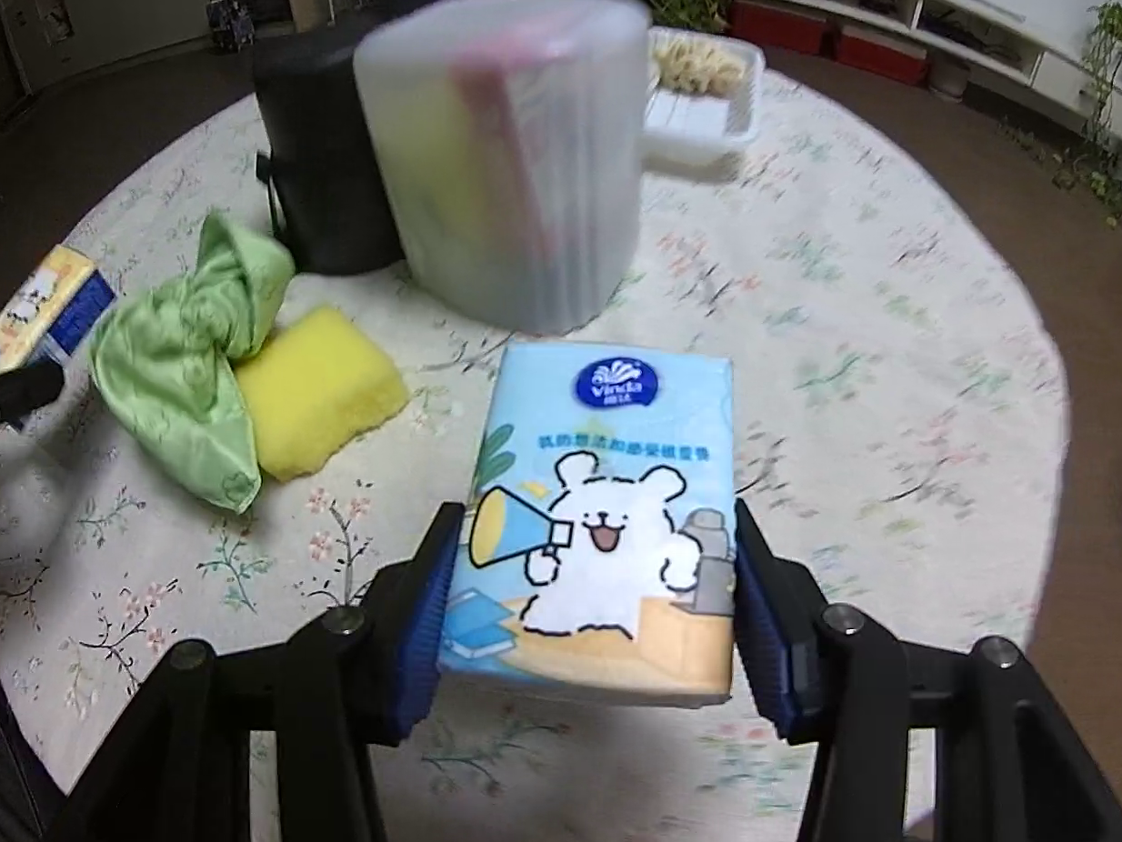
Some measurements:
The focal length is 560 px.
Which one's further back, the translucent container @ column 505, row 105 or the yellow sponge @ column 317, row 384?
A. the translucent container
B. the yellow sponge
B

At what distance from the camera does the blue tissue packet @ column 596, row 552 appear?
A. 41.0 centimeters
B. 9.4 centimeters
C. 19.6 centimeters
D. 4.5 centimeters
B

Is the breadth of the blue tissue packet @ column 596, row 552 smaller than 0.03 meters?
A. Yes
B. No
B

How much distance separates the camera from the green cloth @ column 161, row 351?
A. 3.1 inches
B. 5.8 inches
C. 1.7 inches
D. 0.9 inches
B

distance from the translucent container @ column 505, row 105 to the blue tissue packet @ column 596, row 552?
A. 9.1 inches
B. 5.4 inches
B

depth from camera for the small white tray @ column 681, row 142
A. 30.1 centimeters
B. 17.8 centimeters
A

